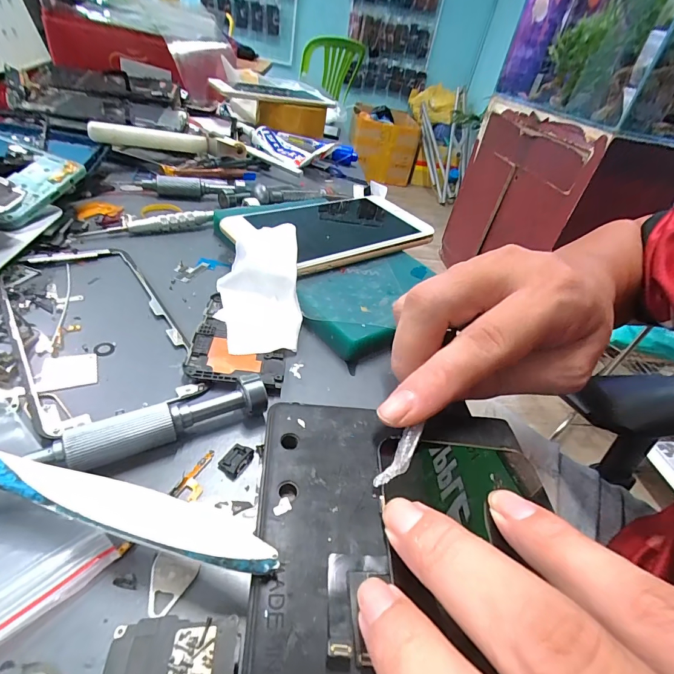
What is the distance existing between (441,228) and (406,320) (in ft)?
8.55

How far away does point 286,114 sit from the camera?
1.670 feet

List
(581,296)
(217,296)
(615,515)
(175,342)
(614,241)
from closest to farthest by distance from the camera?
(581,296)
(175,342)
(217,296)
(614,241)
(615,515)

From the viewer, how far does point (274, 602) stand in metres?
0.11

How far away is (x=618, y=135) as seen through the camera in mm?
1007

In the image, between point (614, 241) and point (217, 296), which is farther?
point (614, 241)

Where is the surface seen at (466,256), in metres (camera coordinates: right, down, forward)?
(0.691, -0.432, 2.037)

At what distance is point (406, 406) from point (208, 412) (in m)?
0.08

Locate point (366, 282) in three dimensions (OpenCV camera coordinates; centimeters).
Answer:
(1.9, -3.5, 24.6)

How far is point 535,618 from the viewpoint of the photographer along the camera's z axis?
7.6 cm

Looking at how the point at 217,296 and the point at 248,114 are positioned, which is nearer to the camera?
the point at 217,296

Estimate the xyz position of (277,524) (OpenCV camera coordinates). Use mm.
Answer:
(-19, 60, 123)

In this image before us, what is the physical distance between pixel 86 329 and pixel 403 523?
0.18 meters

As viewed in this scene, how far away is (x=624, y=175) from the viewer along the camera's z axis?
109.9 centimetres

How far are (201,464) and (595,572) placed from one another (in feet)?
0.43

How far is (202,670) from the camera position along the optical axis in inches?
3.91

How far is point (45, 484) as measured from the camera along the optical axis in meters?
0.12

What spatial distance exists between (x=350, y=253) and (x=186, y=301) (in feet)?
0.36

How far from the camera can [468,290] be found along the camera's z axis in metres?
0.16

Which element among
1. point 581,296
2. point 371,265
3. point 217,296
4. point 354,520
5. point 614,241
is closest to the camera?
point 354,520

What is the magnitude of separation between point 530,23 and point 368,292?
68.25 inches

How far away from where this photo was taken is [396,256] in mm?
280

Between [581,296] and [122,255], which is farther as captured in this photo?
[122,255]
